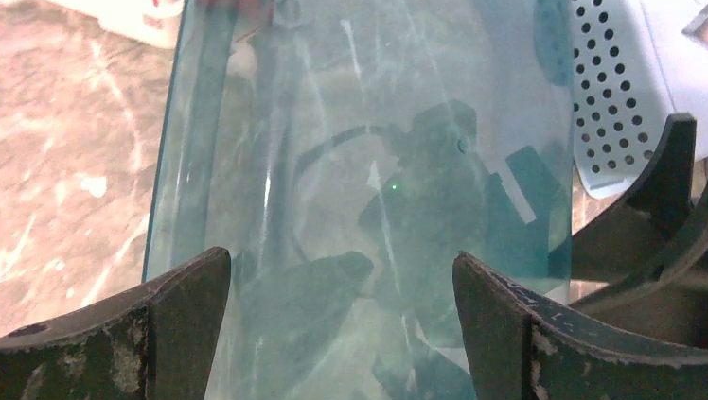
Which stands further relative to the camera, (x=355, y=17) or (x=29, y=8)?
(x=355, y=17)

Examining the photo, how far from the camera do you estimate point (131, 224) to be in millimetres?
243

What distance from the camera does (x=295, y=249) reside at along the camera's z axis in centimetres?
27.5

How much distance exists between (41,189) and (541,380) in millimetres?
265

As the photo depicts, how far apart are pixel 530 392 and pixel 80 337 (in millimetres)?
84

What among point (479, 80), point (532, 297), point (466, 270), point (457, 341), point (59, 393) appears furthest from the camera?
point (479, 80)

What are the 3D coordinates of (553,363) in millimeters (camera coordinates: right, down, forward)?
(35, 29, 70)

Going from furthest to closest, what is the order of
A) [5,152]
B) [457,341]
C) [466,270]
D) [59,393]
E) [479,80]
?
[479,80]
[457,341]
[5,152]
[466,270]
[59,393]

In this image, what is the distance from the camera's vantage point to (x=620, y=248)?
24.2 cm

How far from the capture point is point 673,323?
157 mm

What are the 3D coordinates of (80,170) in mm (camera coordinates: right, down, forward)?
(-159, -17, 239)

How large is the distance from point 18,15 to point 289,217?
0.196 m

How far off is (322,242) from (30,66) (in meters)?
0.201

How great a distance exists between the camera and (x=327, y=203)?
0.946 feet

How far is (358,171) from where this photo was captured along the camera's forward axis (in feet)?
0.987

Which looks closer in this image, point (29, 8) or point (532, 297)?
point (532, 297)

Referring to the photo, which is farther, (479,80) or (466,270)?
(479,80)

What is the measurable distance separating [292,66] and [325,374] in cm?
21.5

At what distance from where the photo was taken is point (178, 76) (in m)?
0.267

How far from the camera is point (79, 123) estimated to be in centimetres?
24.2

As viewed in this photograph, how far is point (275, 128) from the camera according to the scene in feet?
0.932

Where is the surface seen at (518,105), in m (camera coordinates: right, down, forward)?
(0.148, -0.085, 0.367)

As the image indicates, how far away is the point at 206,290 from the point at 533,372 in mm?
89
